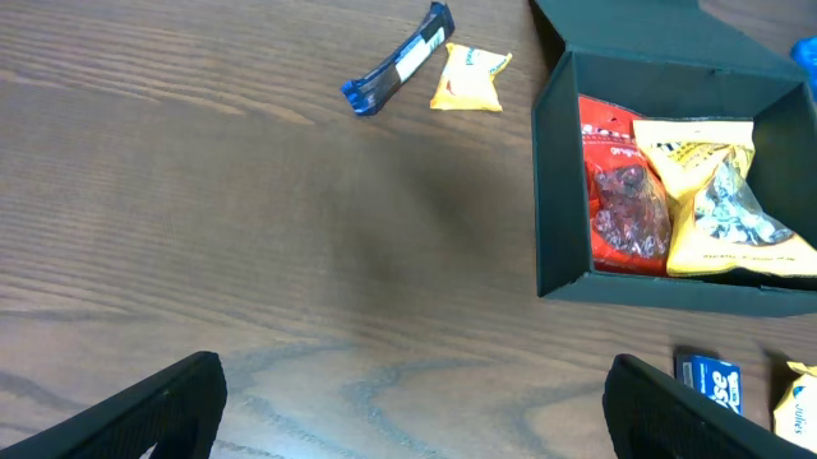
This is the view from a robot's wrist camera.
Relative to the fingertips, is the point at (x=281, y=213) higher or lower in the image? higher
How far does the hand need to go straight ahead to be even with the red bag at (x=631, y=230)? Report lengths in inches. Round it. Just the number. 8
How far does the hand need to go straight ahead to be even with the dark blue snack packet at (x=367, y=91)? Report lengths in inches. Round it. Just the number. 12
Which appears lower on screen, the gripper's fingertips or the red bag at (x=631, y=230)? the gripper's fingertips
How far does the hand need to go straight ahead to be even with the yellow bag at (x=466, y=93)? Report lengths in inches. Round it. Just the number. 12
